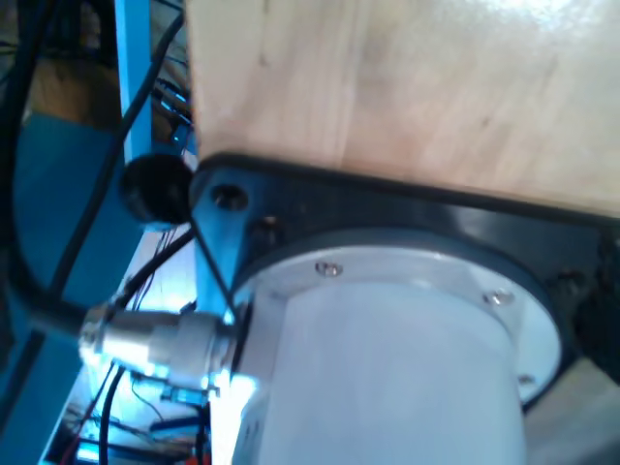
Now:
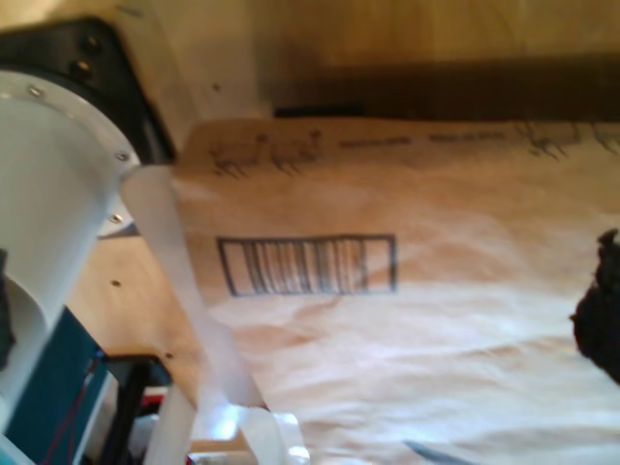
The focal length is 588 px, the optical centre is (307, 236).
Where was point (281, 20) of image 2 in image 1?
out of view
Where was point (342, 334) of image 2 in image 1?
out of view
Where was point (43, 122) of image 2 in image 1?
[508, 365]
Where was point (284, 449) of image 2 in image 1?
out of view
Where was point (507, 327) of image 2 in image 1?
out of view
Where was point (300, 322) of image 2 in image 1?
out of view
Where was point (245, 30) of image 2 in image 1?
out of view
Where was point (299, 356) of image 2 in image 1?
out of view
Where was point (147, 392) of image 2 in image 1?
out of view
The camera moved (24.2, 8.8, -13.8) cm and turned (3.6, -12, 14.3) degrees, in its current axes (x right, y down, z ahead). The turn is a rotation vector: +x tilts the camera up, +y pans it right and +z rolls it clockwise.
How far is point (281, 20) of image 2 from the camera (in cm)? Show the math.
In image 1: out of view, so can't triangulate
Depth ≈ 28.5 cm
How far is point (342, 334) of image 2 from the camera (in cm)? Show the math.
In image 1: out of view, so can't triangulate
Depth ≈ 29.8 cm
